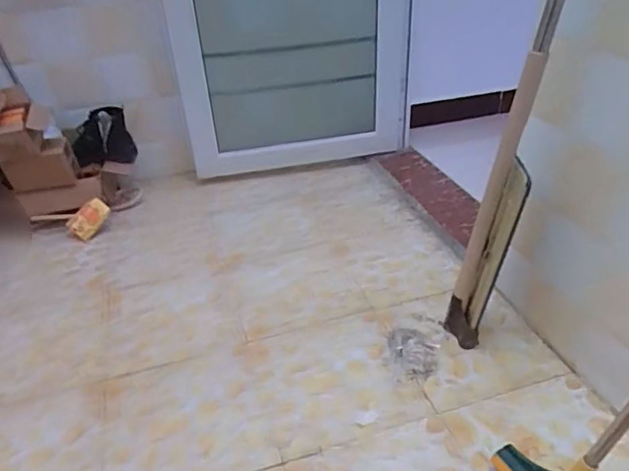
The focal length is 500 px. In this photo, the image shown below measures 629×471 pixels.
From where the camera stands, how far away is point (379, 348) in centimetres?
104.8

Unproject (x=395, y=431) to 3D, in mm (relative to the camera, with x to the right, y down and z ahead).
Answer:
(147, 355, 906)

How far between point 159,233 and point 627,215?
1100 mm

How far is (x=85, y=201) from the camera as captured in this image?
4.519 ft

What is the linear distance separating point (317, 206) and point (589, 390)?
87.6cm

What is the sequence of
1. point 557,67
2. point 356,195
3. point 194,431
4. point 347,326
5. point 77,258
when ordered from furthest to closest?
1. point 356,195
2. point 77,258
3. point 347,326
4. point 194,431
5. point 557,67

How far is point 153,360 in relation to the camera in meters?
1.04

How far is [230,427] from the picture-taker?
0.92 meters

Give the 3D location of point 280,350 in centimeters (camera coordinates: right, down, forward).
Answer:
(-7.3, 24.4, 106.7)

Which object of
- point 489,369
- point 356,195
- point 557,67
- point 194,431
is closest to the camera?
point 557,67

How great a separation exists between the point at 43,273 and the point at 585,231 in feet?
4.00

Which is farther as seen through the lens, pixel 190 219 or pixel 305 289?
pixel 190 219

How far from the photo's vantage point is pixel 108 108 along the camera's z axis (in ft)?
4.50

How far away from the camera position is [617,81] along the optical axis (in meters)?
0.75

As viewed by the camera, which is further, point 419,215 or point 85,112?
point 419,215

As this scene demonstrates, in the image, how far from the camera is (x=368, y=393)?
3.157ft

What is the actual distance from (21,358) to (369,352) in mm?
726

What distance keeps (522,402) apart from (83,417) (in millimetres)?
812

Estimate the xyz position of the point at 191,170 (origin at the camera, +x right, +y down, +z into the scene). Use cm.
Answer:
(-40.7, -21.6, 166.0)

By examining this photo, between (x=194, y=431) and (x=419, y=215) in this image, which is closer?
(x=194, y=431)

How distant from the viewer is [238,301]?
117.8 cm

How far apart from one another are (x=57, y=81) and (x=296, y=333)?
960 mm

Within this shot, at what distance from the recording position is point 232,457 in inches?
34.15
